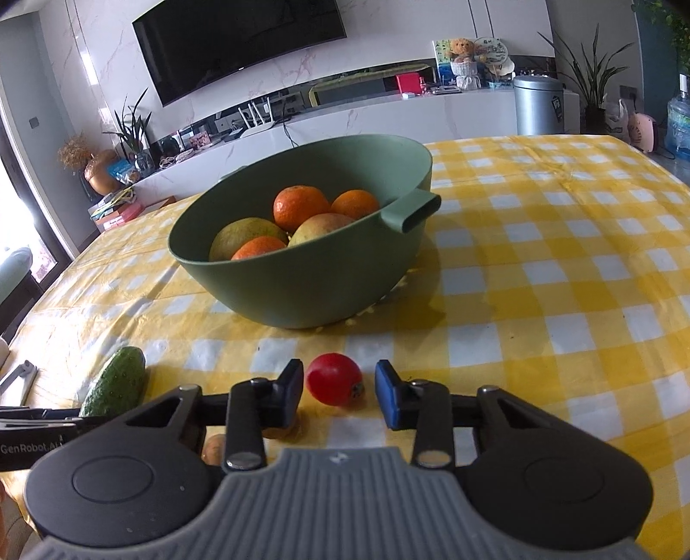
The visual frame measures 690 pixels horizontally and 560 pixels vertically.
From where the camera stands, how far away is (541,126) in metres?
1.083

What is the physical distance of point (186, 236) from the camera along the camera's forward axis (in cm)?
22.5

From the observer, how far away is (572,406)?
0.406ft

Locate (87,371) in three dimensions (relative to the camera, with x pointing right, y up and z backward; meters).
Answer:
(-0.245, -0.079, -0.235)

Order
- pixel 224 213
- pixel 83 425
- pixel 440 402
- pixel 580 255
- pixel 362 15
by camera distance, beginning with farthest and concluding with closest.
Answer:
pixel 362 15 > pixel 224 213 > pixel 580 255 > pixel 83 425 > pixel 440 402

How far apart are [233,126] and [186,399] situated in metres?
2.051

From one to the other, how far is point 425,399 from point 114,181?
253.4 cm

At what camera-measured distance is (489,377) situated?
0.503ft

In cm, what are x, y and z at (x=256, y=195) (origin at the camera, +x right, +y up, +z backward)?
(-7.9, 9.0, -29.1)

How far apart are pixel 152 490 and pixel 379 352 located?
0.155m

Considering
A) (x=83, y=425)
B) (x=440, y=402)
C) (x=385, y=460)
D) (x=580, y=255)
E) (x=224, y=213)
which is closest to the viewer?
(x=385, y=460)

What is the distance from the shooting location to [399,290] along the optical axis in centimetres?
22.0

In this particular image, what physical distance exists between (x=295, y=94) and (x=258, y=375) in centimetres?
184.4

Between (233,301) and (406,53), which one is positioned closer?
(233,301)

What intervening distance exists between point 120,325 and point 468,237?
0.345m

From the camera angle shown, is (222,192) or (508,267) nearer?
(508,267)

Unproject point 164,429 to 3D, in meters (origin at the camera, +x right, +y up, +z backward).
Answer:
(-0.040, -0.032, -0.061)

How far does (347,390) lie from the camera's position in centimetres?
15.5

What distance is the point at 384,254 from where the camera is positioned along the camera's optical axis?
169 millimetres

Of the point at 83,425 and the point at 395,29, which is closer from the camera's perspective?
the point at 83,425

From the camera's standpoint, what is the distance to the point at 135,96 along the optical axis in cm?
155.8

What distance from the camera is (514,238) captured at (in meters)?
0.231

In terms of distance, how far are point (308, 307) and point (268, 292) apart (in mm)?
26
